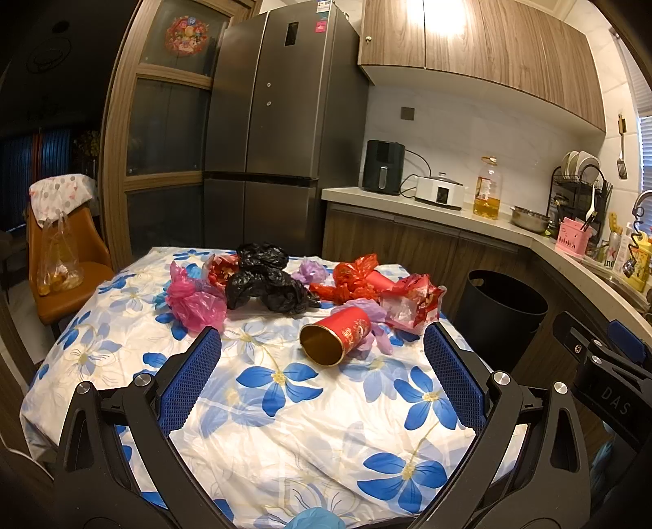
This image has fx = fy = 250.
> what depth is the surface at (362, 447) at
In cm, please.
21.3cm
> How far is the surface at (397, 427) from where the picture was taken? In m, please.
0.236m
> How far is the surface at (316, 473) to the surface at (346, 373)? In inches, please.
5.8in
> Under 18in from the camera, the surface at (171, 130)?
no
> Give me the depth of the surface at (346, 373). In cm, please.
30.6cm
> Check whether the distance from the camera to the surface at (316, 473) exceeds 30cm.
no
